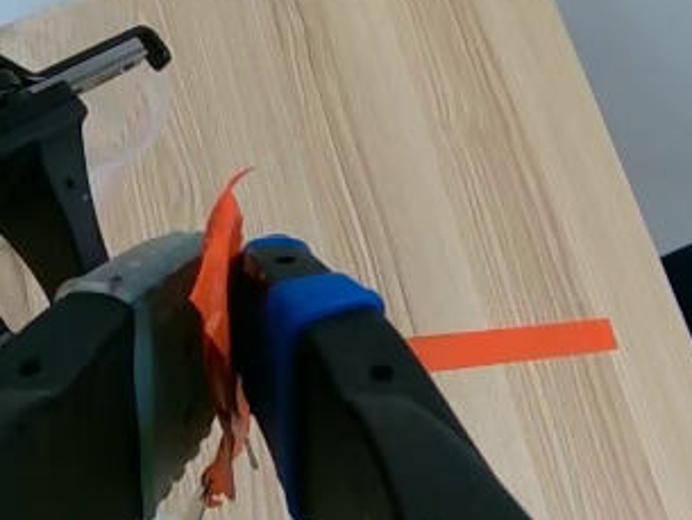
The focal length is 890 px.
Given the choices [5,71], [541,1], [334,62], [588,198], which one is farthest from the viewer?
[541,1]

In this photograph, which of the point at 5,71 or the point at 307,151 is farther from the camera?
the point at 307,151

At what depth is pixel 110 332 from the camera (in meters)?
0.094

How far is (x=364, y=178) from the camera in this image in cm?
51.5

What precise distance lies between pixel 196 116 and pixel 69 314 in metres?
0.397

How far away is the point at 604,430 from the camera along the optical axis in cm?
51.3

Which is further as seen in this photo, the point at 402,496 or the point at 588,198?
the point at 588,198

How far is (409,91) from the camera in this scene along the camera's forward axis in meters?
0.558

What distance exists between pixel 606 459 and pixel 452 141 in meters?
0.209

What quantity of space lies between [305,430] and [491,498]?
3.5cm

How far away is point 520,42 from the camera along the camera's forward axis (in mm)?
620

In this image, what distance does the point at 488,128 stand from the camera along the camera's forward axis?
573 mm

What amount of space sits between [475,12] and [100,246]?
433 mm

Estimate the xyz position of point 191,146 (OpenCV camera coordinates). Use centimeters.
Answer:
(-8.3, -6.1, 47.4)

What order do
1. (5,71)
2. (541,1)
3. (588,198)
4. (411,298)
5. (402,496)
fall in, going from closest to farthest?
(402,496), (5,71), (411,298), (588,198), (541,1)

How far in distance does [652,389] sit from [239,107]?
29.7 cm

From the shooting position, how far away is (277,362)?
104 millimetres

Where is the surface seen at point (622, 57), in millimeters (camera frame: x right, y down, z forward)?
(318, -232, 1026)

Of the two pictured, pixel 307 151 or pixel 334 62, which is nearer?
pixel 307 151

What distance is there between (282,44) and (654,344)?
0.294 meters

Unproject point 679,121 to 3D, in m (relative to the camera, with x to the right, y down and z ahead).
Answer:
(0.396, -0.165, 1.063)

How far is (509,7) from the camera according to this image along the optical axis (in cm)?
63.1

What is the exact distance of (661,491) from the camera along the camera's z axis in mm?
512
